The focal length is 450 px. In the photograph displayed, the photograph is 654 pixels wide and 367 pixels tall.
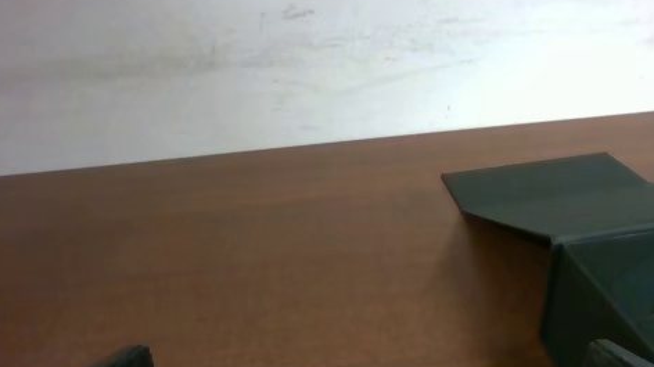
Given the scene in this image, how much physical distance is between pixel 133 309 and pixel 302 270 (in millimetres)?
141

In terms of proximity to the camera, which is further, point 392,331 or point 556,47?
point 556,47

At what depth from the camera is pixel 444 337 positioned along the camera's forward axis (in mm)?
307

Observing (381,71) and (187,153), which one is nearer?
(381,71)

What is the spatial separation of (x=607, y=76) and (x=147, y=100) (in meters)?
0.613

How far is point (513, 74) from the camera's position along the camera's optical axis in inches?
22.93

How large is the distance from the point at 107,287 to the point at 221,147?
0.903ft

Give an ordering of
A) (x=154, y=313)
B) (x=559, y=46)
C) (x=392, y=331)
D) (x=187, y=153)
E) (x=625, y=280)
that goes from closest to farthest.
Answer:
(x=625, y=280) → (x=392, y=331) → (x=154, y=313) → (x=559, y=46) → (x=187, y=153)

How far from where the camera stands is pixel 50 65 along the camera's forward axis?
1.963 ft

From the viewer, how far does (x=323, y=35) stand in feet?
1.871

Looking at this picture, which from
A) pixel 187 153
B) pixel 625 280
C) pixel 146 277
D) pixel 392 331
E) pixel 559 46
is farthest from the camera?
pixel 187 153

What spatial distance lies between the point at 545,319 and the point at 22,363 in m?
0.375

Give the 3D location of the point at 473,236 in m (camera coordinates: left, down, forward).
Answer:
(-0.136, 0.049, 0.405)

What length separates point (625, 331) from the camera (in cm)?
20.3

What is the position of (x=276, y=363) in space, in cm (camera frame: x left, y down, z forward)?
(3.4, 12.4, 30.9)

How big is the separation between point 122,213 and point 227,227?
0.139 meters

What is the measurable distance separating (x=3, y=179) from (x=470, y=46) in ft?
2.152

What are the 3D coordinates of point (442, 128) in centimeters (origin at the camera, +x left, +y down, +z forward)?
(-16.2, -7.7, 62.0)

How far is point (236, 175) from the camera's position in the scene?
0.582 m

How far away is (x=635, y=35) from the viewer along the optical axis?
55.4cm

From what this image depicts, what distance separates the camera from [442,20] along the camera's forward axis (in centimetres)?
55.6

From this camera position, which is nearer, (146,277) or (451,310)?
(451,310)

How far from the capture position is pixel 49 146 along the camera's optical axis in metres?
0.649
